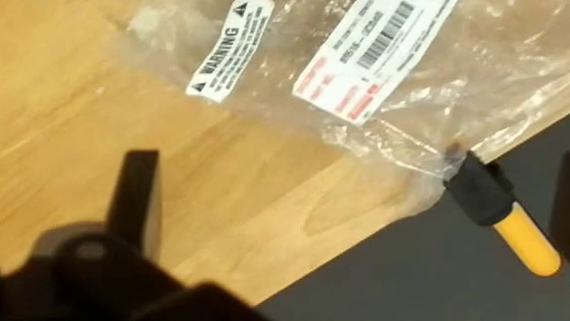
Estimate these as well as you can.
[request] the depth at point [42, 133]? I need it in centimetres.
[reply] 45.6 centimetres
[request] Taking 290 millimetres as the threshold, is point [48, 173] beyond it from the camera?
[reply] yes
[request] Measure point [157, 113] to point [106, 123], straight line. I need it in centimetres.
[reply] 3.4 centimetres
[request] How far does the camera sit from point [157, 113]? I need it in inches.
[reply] 18.0 inches
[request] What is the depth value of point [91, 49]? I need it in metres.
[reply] 0.428 metres
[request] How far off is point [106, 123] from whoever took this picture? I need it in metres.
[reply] 0.457 metres
